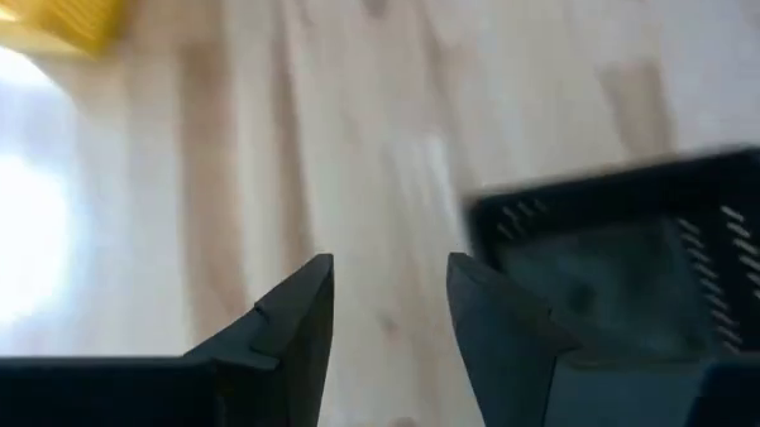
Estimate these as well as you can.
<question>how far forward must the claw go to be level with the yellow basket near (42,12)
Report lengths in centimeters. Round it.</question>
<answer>20 centimeters.</answer>
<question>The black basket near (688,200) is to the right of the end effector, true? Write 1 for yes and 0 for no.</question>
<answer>1</answer>
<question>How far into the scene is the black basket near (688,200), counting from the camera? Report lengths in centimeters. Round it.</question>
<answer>21 centimeters.</answer>
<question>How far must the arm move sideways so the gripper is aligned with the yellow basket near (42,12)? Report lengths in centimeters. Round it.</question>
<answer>Left: 22 centimeters.</answer>
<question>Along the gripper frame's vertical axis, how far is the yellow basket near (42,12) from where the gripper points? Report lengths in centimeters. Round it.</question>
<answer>Up: 8 centimeters.</answer>
